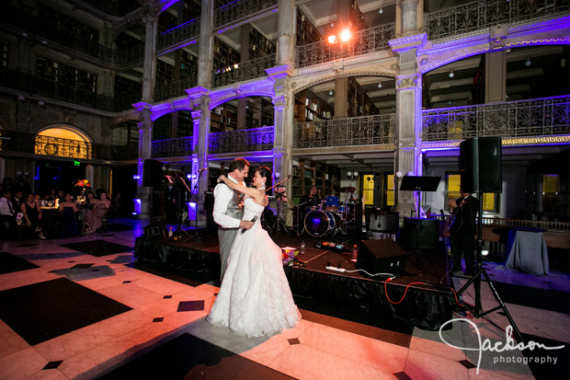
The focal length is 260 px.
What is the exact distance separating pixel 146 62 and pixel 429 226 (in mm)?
15152

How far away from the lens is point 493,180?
318 cm

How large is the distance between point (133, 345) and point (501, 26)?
33.0ft

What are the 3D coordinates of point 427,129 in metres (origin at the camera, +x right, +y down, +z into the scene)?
(4.26, -1.82, 7.71)

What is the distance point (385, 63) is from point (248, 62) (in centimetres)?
552

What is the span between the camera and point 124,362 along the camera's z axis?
2.33 meters

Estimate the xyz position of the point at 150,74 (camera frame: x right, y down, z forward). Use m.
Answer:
(-7.11, -6.07, 13.58)

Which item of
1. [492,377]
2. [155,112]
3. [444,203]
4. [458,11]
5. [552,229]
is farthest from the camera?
[155,112]

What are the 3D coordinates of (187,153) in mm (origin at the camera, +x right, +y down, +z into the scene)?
(-4752, -1785, 12484)

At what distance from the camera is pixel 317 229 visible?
7.29 metres

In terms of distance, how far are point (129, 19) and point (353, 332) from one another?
19313 millimetres

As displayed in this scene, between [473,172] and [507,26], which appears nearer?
[473,172]

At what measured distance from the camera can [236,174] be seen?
9.96 feet

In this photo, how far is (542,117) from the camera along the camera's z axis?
6.59m

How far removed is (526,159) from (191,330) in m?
11.3

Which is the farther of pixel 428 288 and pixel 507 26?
pixel 507 26

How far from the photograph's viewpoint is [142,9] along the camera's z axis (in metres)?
13.9

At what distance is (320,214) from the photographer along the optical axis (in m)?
7.25

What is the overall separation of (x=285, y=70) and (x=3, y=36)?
541 inches

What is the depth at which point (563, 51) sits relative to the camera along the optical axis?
7996 millimetres

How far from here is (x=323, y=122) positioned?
9273 mm

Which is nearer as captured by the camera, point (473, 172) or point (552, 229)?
point (473, 172)

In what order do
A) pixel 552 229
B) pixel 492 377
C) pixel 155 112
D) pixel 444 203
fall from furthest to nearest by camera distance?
1. pixel 155 112
2. pixel 444 203
3. pixel 552 229
4. pixel 492 377
